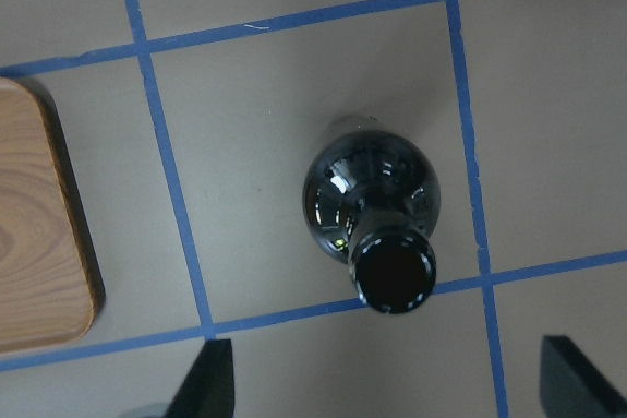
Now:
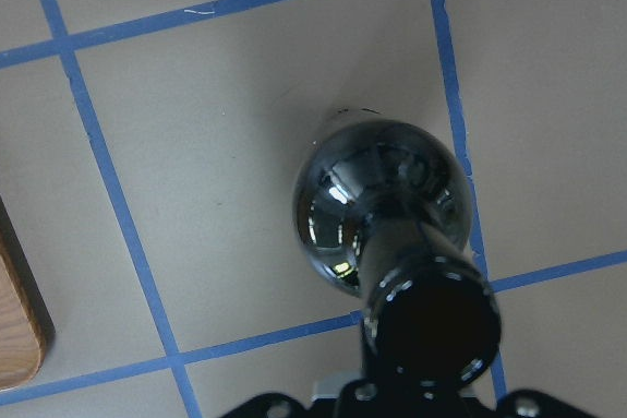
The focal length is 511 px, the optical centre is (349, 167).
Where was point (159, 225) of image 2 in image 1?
[206, 206]
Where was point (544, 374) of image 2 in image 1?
[537, 365]
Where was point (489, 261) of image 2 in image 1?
[491, 255]
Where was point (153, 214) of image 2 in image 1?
[202, 196]
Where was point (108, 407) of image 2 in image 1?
[145, 370]
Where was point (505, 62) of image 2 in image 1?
[510, 82]
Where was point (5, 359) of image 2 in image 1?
[61, 319]
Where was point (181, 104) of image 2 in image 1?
[234, 102]
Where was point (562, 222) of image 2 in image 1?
[555, 224]
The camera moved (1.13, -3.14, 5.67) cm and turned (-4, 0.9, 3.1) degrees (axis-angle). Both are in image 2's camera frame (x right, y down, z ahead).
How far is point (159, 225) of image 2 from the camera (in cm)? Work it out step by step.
Same point in image 1: (206, 206)
Lens distortion: small
Corrected for the turn = (206, 206) rotated by (4, -0.9, -3.1) degrees = (199, 178)
Parallax in y = 178 - 225 = -47 px
Pixels from centre = 178 - 167 = 11 px
Depth = (focal length * move down - pixels from centre * move ahead) / parallax = (511 * (-3.14) - 11 * 5.67) / (-47) = (-1604.54 - 62.37) / (-47) = -1666.91 / (-47) = 35.5 cm
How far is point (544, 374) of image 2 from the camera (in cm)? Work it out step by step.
Same point in image 1: (537, 365)
Lens distortion: small
Corrected for the turn = (537, 365) rotated by (4, -0.9, -3.1) degrees = (533, 314)
Parallax in y = 314 - 374 = -60 px
Pixels from centre = 314 - 167 = 147 px
Depth = (focal length * move down - pixels from centre * move ahead) / parallax = (511 * (-3.14) - 147 * 5.67) / (-60) = (-1604.54 - 833.49) / (-60) = -2438.03 / (-60) = 40.6 cm
